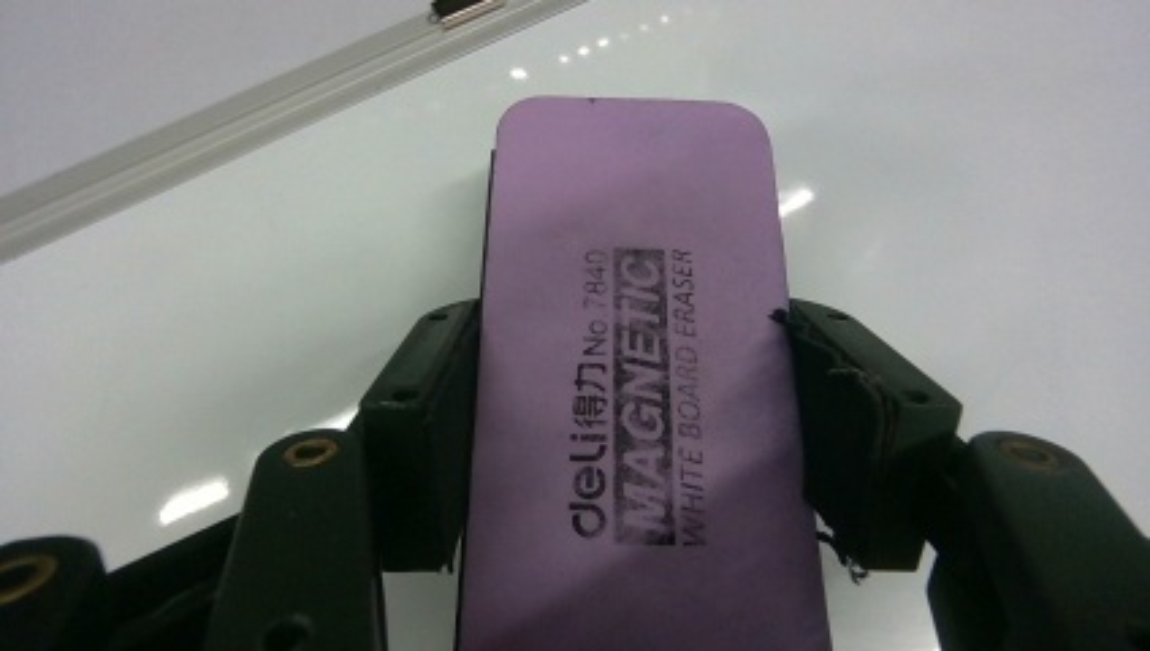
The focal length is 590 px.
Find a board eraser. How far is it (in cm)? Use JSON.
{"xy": [641, 549], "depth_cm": 7.3}
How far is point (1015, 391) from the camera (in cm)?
11.6
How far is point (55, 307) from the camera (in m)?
0.131
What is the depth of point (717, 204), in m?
0.092
